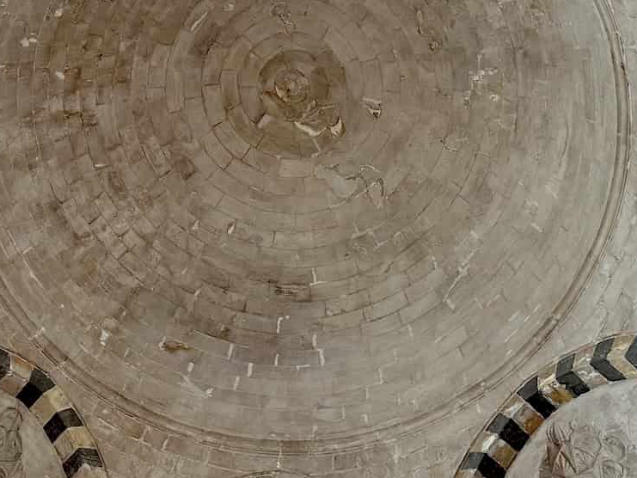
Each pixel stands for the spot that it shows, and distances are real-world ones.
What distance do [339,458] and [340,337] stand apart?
214 cm

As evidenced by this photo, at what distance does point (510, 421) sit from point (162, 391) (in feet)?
18.3

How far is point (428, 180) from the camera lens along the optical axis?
1628 cm

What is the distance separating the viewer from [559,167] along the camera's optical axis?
46.9 ft

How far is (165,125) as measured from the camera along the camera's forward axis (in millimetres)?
16328

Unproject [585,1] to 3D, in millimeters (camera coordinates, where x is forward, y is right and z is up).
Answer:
(12836, 3829, 3438)

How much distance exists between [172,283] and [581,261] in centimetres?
696

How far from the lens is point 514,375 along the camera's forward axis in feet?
46.1

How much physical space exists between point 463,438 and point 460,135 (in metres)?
5.23

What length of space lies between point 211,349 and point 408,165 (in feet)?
16.2

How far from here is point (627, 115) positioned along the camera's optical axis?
41.6 feet

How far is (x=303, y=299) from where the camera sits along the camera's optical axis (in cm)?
1620

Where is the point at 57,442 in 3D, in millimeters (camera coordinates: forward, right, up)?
(13896, -4129, -3189)

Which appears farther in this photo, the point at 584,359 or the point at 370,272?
the point at 370,272

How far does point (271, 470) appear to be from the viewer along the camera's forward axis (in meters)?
14.5

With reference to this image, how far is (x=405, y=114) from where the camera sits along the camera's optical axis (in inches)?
651

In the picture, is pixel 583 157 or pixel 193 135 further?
pixel 193 135

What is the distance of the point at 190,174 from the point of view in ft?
54.1

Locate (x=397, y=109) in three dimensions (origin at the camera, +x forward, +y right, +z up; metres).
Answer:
(16.59, 1.47, 2.44)

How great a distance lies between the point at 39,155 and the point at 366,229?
6.07 metres
